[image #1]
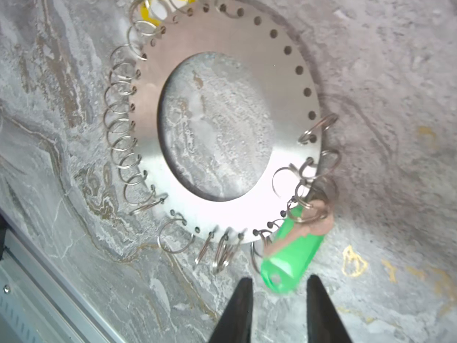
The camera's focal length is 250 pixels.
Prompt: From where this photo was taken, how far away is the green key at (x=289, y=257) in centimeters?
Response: About 12.7 centimetres.

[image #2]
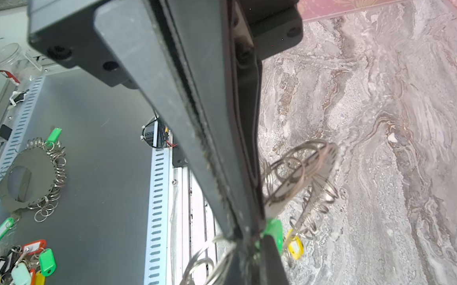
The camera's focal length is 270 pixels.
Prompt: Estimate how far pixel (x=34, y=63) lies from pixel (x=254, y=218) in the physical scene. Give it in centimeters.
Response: About 96.6 centimetres.

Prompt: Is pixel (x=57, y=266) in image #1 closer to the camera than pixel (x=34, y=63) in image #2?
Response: Yes.

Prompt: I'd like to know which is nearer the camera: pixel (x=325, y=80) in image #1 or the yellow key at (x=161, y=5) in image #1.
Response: Pixel (x=325, y=80) in image #1.

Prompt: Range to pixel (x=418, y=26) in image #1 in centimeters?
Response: About 9.2 centimetres.

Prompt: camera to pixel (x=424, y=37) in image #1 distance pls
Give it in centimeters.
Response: About 9.2 centimetres.

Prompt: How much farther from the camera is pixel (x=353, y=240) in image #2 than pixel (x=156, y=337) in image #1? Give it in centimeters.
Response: 24.4 centimetres.

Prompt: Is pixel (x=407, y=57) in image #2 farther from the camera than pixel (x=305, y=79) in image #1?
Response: Yes.

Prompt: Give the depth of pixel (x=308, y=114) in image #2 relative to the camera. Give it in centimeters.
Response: About 59.7 centimetres.

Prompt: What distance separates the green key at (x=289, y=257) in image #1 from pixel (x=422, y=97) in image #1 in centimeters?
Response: About 9.8 centimetres.

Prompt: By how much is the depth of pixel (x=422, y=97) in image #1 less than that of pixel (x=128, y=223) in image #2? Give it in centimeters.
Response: 47.8 centimetres.

